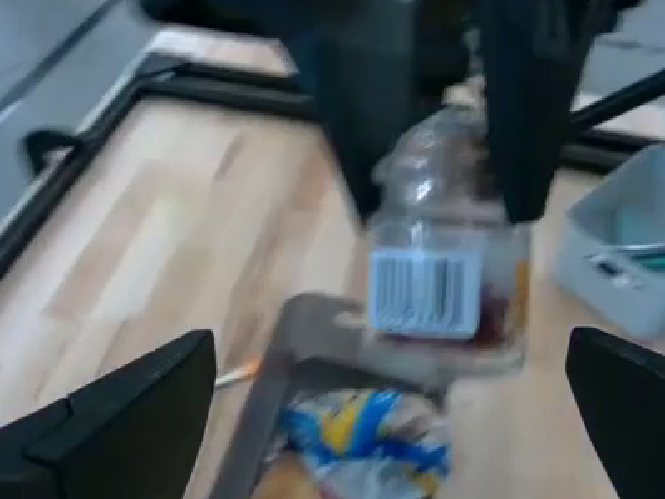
Q1. If the yellow-and-blue snack bag at 368,434 were slid to the barcode label, which way would it move in the image, down or up?
A1. up

Q2. If the robot picked up the barcode label, would it need to carry it left or right to reach the grey tray at 310,365?
A2. left

Q3. To reach the barcode label, which is stationary, would the yellow-and-blue snack bag at 368,434 move closer to the camera or farther from the camera?
A3. closer

Q4. The barcode label is fixed in place. Closer to the camera or farther from it: which way does the grey tray at 310,365 have to go to reach it?
A4. closer

